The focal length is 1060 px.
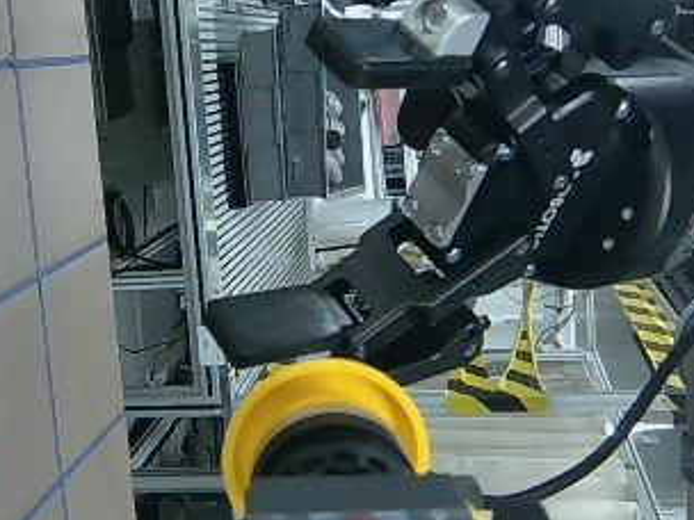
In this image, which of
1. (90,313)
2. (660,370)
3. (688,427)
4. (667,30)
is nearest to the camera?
(667,30)

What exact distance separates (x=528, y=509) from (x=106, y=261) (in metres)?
1.295

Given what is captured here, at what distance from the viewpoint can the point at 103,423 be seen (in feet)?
4.527

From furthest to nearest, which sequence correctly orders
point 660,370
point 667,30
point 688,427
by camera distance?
point 688,427 > point 660,370 > point 667,30

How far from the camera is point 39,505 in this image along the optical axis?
1173 millimetres

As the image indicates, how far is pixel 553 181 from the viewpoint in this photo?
0.314 m

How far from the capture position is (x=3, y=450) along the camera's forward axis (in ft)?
3.556

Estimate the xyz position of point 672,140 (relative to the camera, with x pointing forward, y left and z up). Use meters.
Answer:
(0.314, -0.094, 0.035)

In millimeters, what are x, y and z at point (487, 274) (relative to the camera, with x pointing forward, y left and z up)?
(322, -42, -4)

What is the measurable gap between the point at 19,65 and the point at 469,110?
3.020 ft

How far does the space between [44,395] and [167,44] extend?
87.3 cm

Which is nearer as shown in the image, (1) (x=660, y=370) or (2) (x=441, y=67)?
(2) (x=441, y=67)

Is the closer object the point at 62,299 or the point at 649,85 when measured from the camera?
the point at 649,85

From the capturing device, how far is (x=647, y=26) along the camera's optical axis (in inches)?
13.47

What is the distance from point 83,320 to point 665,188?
1.101 m

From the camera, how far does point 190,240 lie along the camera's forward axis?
1958mm

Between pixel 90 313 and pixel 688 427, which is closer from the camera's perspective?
pixel 688 427

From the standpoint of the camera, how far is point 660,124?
12.29 inches

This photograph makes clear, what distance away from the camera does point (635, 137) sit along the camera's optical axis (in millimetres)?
312

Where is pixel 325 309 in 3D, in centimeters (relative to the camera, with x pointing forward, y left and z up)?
(35.5, 0.7, -1.6)

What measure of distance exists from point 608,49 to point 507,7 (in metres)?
0.035

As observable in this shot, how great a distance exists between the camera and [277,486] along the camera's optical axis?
0.157 m

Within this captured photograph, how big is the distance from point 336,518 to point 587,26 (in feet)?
0.732
